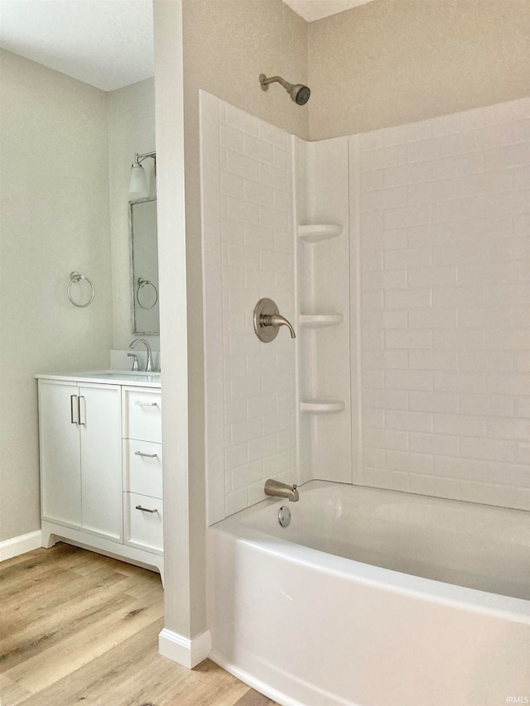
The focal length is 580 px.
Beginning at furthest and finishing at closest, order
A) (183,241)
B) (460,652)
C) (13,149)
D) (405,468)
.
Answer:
(13,149), (405,468), (183,241), (460,652)

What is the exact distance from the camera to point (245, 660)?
2.01 m

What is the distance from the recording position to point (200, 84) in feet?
6.93

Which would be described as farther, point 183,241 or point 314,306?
point 314,306

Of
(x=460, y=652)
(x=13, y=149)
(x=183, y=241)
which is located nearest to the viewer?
(x=460, y=652)

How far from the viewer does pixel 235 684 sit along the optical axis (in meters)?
1.97

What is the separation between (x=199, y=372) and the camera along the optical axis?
210 cm

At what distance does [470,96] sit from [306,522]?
1910mm

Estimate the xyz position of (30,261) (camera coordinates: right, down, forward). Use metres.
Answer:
(-1.32, -0.52, 3.23)

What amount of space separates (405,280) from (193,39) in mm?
1265

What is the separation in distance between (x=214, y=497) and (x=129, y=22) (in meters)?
2.39

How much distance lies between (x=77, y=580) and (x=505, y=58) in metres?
2.98

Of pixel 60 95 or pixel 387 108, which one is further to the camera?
pixel 60 95

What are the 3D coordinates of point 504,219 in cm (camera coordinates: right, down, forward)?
(94, -52, 226)

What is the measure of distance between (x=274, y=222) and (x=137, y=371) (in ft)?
4.76

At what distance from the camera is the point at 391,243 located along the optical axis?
2.53 m

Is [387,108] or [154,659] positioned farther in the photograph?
[387,108]

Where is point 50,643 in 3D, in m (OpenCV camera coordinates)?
(-0.84, 1.13, 2.24)

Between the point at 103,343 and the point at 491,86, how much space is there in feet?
8.47

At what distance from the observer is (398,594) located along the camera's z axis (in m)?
1.65

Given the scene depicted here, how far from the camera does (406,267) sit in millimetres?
2492

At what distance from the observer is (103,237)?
3664mm

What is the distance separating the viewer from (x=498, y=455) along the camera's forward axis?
231 cm
